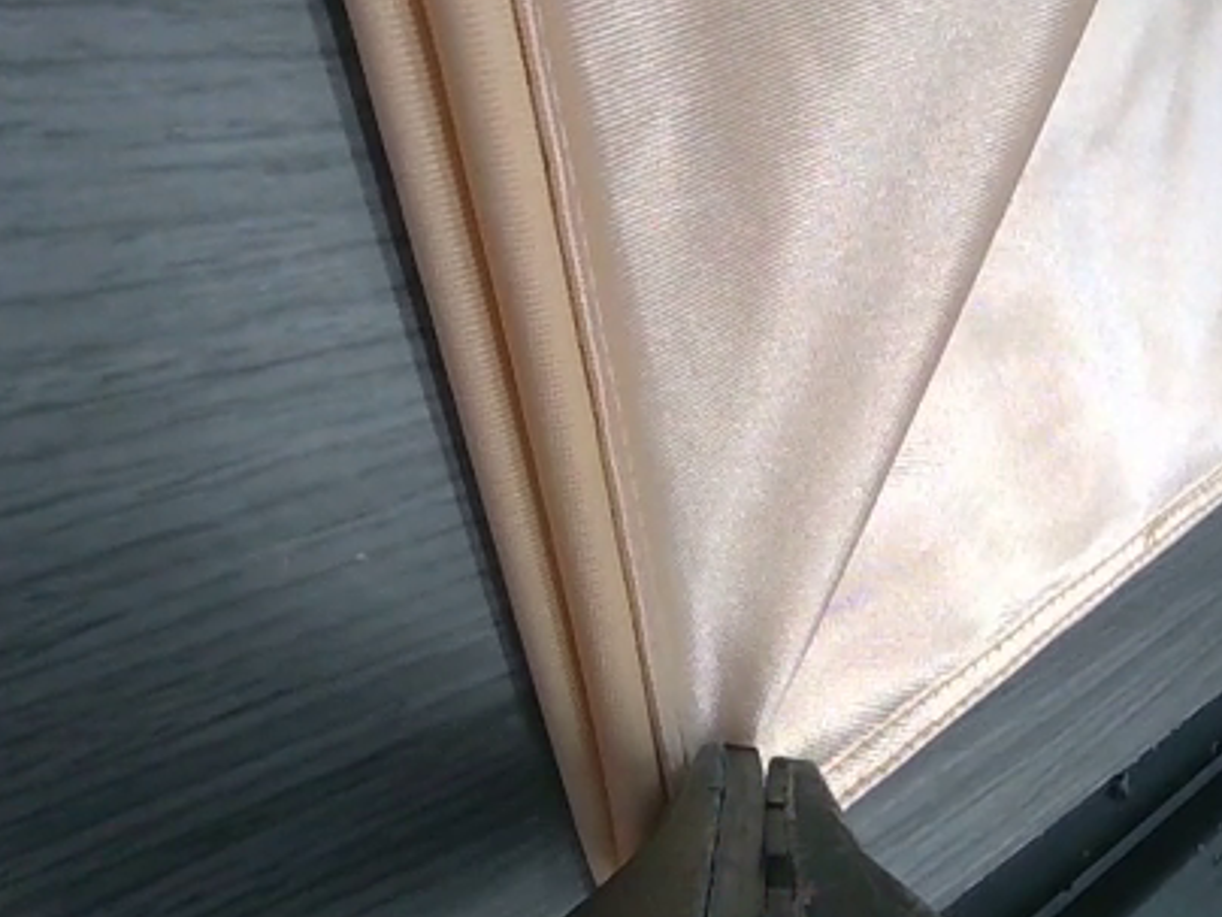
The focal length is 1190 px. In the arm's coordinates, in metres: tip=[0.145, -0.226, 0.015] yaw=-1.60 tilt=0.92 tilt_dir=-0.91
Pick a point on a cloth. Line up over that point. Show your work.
Cloth: at (884, 252)
Spot straight below the gripper: (714, 762)
Gap right in the picture ≈ 0.026 m
Gap up in the picture ≈ 0.063 m
Picture right, in the arm's axes = (cos(yaw), sin(yaw)) = (cos(-1.60), sin(-1.60)) = (-0.029, -1.000)
Picture up, in the arm's axes = (-sin(yaw), cos(yaw)) = (1.000, -0.029)
Move = gap right * picture right + gap up * picture up = 0.026 * (-0.029, -1.000) + 0.063 * (1.000, -0.029) = (0.062, -0.028) m
New position = tip + move = (0.145, -0.226) + (0.062, -0.028) = (0.207, -0.254) m
Length of the move = sqrt(0.062^2 + (-0.028)^2) = 0.068 m
Lined up before the move (within 0.02 m)? 0.068 >= 0.02, so no
